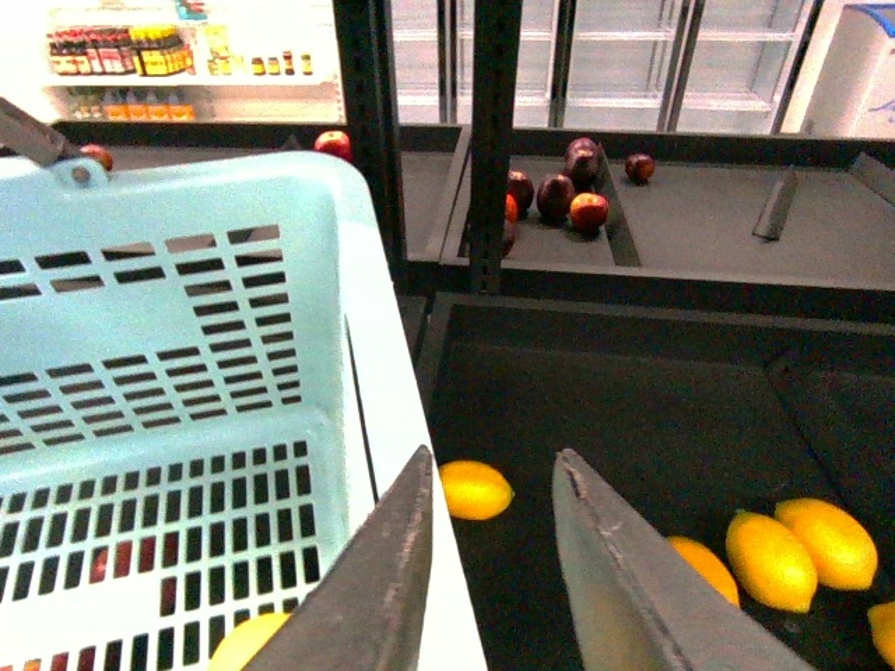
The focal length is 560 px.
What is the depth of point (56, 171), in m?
0.237
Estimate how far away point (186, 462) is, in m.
0.370
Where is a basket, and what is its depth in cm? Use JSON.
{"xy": [185, 471], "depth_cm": 36.9}
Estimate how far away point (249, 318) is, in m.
0.301
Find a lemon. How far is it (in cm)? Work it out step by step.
Location: (772, 565)
Edges: (745, 589), (796, 538)
Span in the image = √((796 − 745)² + (589 − 538)²) = 72 px
True span ≈ 6.7 cm
Depth = focal length × true span ÷ span in the image = 560 × 6.7 ÷ 72 = 52.1 cm
